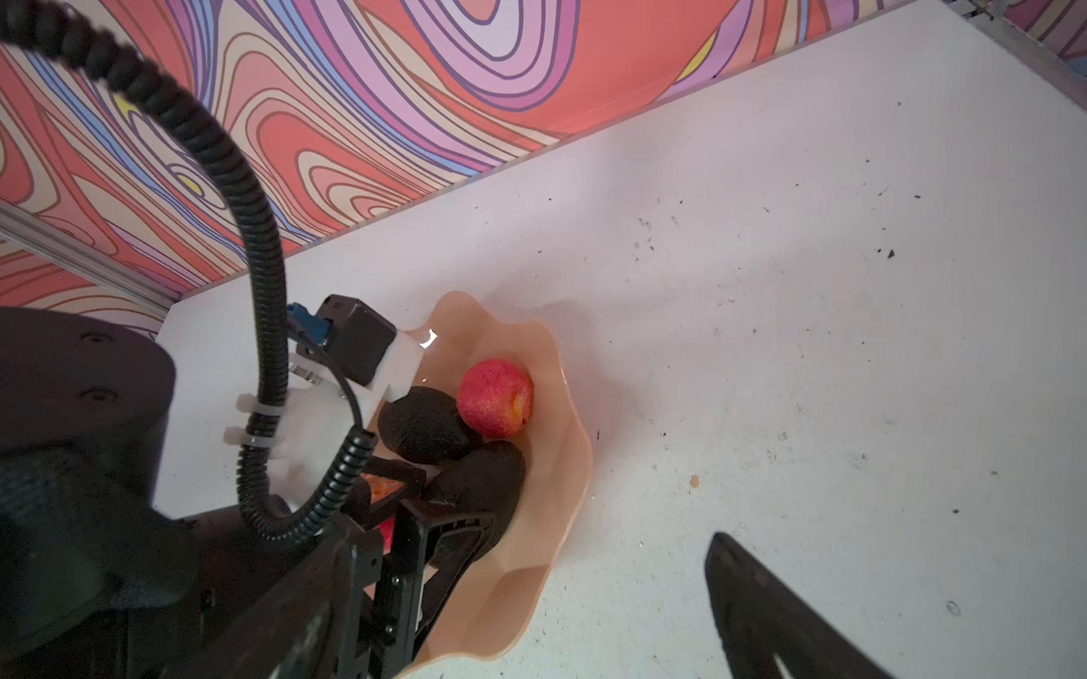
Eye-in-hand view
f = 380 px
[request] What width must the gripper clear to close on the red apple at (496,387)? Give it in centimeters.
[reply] 5.6 cm
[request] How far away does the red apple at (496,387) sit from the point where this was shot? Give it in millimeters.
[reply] 275 mm
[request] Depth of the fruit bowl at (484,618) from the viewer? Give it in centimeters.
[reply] 22.3 cm
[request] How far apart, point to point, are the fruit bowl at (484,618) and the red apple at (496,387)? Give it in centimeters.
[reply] 13.1 cm
